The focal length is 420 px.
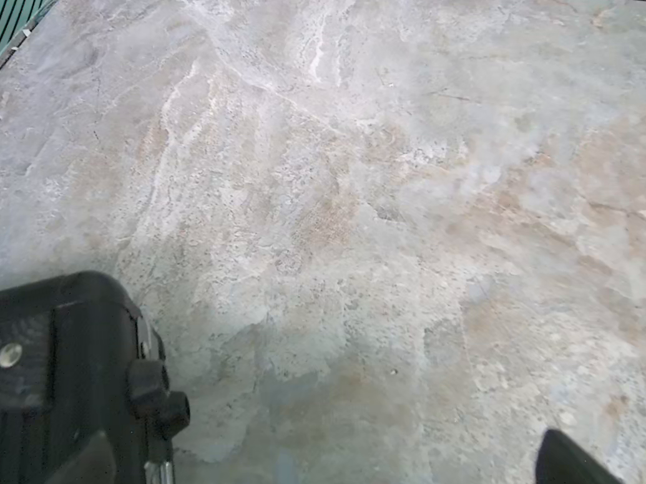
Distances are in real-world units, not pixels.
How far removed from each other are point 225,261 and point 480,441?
0.423ft

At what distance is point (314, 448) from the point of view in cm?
16.5

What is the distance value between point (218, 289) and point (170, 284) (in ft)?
0.073

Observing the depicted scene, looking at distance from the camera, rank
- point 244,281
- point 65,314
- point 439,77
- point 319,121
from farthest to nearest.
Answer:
point 439,77 → point 319,121 → point 244,281 → point 65,314

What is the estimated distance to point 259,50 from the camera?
283 mm

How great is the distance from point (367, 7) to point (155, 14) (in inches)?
6.31

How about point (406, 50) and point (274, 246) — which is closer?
point (274, 246)

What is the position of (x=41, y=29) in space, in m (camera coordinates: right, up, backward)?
(-0.210, 0.149, -0.301)

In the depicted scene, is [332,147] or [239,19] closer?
[332,147]

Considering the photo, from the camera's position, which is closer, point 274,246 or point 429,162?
point 274,246

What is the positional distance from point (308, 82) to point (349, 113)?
3.7 centimetres

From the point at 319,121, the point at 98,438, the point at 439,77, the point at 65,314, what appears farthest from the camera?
the point at 439,77

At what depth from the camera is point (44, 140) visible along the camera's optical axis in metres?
0.241

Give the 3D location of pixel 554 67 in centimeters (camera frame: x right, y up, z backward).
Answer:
(16.0, 11.4, -28.3)

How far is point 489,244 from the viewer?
21.0 centimetres

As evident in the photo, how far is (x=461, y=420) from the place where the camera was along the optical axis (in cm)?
17.1

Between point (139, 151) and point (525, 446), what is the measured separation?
0.229 metres

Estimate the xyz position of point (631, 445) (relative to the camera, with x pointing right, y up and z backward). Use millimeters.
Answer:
(119, -73, -169)

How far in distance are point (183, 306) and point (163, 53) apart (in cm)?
17.9

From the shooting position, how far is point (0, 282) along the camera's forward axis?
7.76 inches

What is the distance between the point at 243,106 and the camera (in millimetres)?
254

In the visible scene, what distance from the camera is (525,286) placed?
7.87 inches

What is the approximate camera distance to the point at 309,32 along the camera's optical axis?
0.295 m
